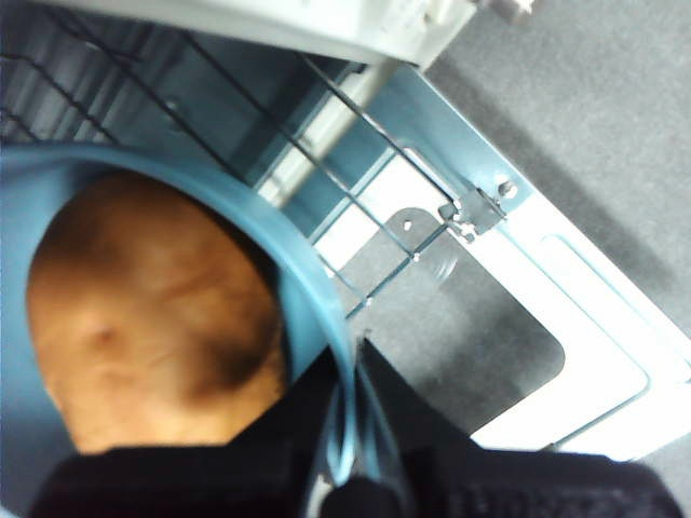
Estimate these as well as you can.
What's the camera depth reading for the surface at (261,465) (centimeters)? Number only. 5.5
I want to know how far the surface at (463,398) is from the camera. [centimeters] Number only. 25.1
the surface at (435,322) or the surface at (310,373) nearer to camera surface at (310,373)
Depth to the surface at (24,162), please. [centimeters] Number only. 11.0
